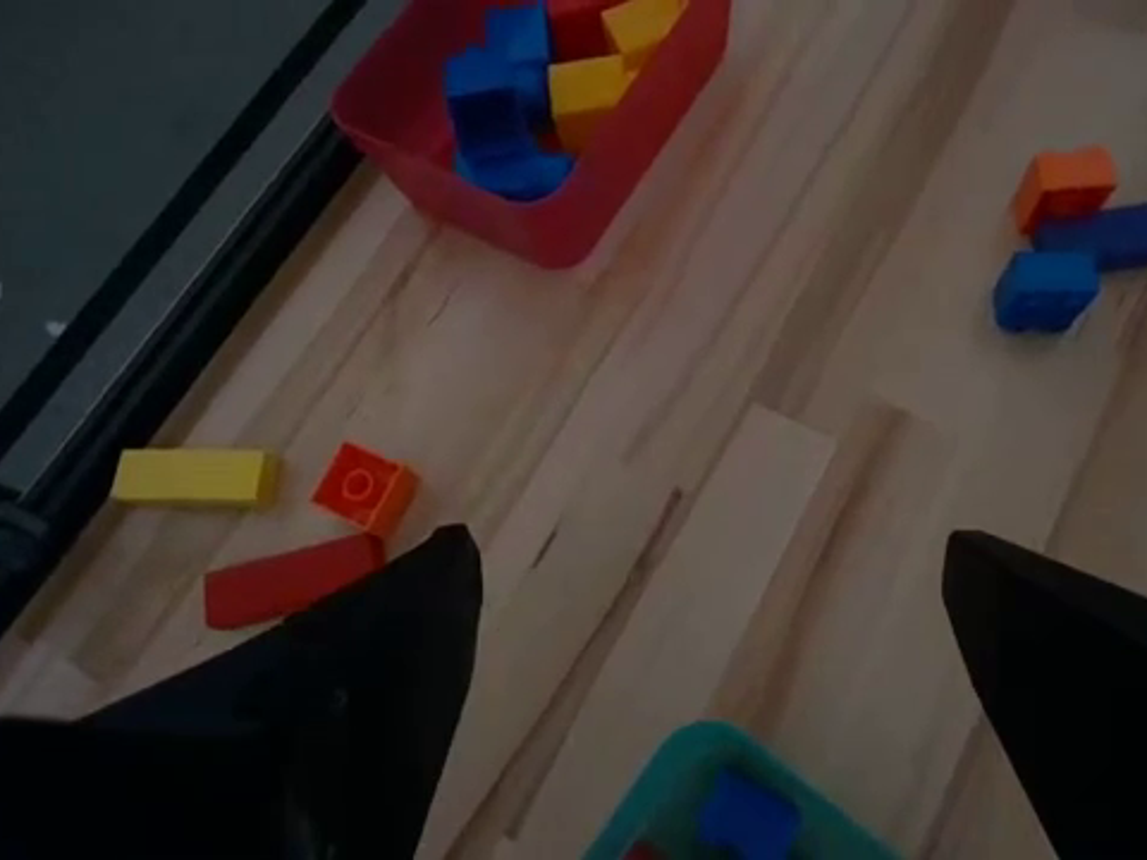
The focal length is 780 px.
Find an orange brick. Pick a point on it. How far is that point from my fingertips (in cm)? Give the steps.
Where the fingertips would meet: pixel (729, 571), depth ~ 11.0 cm
Orange brick: pixel (1069, 182), depth ~ 33.2 cm
Ahead = object depth - fingertip depth = 33.2 - 11.0 = 22.2 cm
Right of the fingertips ~ 16.8 cm
Down from the fingertips ~ -12.9 cm
Straight-line distance = sqrt(ahead**2 + right**2 + down**2) = sqrt(22.2**2 + 16.8**2 + (-12.9)**2) = 30.7 cm
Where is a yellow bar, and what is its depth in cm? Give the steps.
Pixel: (166, 476)
Edges: (115, 477), (275, 477)
Size in the image = 275 - 115 = 160 px
Actual size ~ 7.6 cm
Distance from the camera = focal length * actual size / size in the image = 780 * 7.6 / 160 = 37.0 cm
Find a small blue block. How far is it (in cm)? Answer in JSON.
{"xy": [1047, 285], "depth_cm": 31.7}
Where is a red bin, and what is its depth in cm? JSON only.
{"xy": [390, 99], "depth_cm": 37.1}
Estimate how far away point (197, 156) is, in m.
1.58
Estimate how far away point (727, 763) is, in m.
0.25
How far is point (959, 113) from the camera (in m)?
0.39
